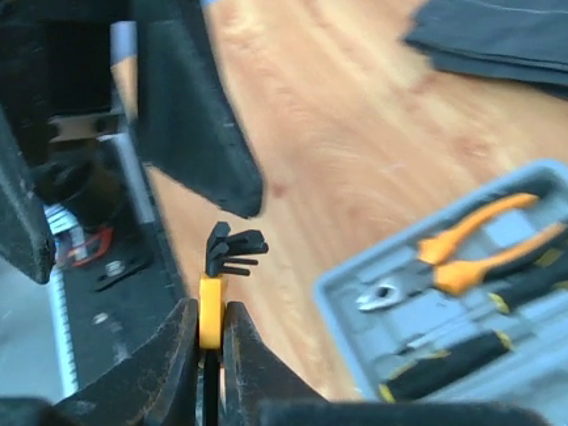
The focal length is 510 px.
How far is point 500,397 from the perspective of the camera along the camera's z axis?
313 mm

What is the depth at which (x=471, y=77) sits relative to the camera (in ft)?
1.571

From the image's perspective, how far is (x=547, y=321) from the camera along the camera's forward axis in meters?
0.333

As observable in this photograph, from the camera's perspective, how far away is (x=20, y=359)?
1.559 ft

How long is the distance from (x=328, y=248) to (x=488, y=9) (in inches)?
10.36

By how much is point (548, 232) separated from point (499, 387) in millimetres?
112

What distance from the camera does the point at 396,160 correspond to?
45.8cm

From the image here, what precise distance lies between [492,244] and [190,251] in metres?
0.259

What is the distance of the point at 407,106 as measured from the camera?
1.596ft

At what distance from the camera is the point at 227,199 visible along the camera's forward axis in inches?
6.46

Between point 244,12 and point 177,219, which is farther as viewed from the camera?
point 244,12

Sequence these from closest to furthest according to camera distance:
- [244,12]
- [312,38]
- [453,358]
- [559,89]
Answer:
[453,358] < [559,89] < [312,38] < [244,12]

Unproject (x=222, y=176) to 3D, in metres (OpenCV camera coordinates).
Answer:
(-0.020, -0.012, 0.164)

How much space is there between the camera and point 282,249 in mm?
447

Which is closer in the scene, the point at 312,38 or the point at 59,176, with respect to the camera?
the point at 59,176

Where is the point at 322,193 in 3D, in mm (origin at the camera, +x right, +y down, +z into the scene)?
(33, -17, 466)

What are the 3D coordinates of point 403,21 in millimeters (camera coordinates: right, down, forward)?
(121, -195, 548)

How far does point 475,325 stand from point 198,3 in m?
0.271

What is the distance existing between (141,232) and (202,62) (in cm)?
36.7

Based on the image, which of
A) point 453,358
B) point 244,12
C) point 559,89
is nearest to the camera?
point 453,358

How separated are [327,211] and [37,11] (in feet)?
1.047

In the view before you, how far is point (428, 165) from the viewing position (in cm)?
44.5
